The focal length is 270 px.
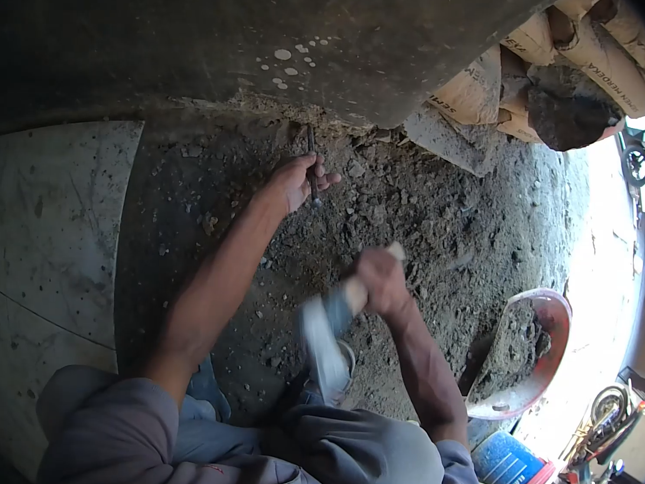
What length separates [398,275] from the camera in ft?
1.205

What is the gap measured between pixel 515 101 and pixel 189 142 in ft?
2.324

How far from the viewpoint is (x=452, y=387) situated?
32.9cm

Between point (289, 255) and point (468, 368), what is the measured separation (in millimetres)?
618

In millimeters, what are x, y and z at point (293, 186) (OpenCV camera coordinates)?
(-41, -80, 377)

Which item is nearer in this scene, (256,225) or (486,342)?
(256,225)

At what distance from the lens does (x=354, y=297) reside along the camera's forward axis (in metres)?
0.329

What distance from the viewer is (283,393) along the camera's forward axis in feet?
1.731

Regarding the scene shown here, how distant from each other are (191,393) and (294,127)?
1.885 feet

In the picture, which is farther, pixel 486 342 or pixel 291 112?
pixel 486 342

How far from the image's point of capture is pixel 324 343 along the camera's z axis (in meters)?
0.269

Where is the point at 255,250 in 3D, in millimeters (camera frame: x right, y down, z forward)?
(-88, 12, 343)

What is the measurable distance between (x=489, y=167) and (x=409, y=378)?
0.484 m

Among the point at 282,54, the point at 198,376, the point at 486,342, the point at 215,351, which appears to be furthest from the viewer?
the point at 486,342

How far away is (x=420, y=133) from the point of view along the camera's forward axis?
436mm

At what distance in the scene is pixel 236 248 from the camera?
327 mm

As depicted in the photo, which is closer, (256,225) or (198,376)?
(256,225)

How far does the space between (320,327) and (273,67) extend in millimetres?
284

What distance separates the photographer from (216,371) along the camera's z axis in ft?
1.700

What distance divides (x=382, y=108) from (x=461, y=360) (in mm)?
686

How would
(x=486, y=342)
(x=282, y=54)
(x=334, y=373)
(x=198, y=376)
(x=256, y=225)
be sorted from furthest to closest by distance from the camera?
(x=486, y=342)
(x=198, y=376)
(x=256, y=225)
(x=334, y=373)
(x=282, y=54)

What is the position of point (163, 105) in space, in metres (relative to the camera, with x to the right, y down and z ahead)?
(-0.255, -0.229, 0.339)

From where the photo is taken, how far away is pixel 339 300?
305mm
